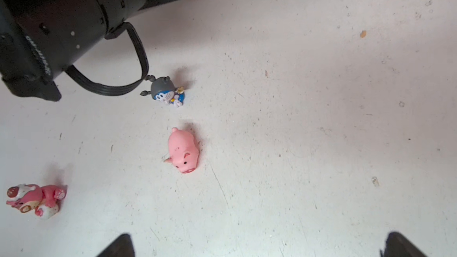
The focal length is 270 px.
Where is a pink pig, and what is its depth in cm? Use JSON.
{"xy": [182, 146], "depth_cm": 30.7}
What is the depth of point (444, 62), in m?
0.244
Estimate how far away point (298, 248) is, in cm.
25.5
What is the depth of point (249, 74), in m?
0.323
